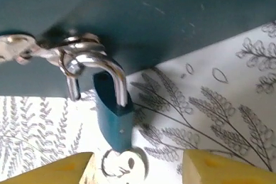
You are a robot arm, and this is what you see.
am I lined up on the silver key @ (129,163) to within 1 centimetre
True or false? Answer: False.
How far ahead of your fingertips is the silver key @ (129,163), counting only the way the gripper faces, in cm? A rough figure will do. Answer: 2
